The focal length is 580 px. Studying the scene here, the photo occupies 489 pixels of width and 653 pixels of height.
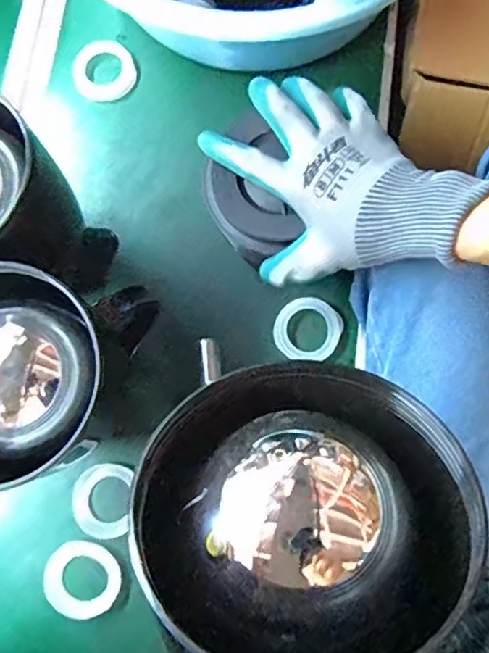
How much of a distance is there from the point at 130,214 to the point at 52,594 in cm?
32.8

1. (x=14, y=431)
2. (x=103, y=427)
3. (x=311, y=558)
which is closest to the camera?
(x=311, y=558)

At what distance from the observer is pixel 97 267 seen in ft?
1.76

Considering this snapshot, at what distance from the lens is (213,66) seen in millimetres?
547

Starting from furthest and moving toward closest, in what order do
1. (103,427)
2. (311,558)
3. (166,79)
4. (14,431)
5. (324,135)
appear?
(166,79) > (103,427) > (324,135) > (14,431) > (311,558)

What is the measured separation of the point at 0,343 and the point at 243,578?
0.24 metres

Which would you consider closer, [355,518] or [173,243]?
[355,518]

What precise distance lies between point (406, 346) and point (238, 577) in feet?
0.81

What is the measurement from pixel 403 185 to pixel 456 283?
0.09 meters

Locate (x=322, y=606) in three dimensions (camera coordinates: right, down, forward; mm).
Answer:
(30, 107, 224)

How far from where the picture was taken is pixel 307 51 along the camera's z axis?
541 mm

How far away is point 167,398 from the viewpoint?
54.0 cm

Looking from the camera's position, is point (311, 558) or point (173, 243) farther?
point (173, 243)

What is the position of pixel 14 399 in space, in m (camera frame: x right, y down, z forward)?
(-0.142, 0.045, 0.366)

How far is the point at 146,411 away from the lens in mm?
529

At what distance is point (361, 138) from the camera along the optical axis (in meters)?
0.40

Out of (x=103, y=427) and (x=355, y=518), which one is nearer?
(x=355, y=518)

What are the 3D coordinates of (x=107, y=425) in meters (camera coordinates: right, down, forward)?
(-0.119, 0.085, 0.510)

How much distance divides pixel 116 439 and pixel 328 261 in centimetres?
24.9

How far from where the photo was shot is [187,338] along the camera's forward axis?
0.55 metres

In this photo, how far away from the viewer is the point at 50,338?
374 mm

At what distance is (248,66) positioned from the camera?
0.54 metres

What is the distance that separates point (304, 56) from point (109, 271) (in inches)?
10.97
